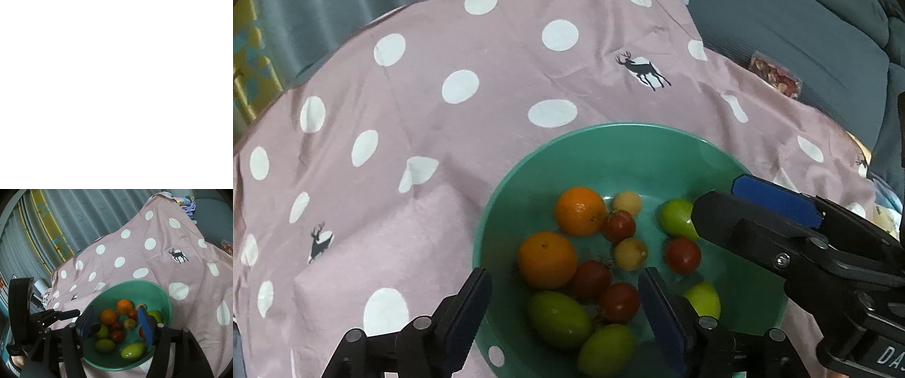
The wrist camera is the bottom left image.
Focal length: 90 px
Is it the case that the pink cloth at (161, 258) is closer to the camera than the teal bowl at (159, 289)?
nope
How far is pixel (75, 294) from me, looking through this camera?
That's 53.4 centimetres.
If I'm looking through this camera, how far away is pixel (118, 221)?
Around 83.0 centimetres.
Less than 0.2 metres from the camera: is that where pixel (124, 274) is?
nope
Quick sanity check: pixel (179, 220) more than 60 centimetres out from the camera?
nope
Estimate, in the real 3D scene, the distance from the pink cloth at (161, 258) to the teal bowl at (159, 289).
I'd say 27.1 centimetres.
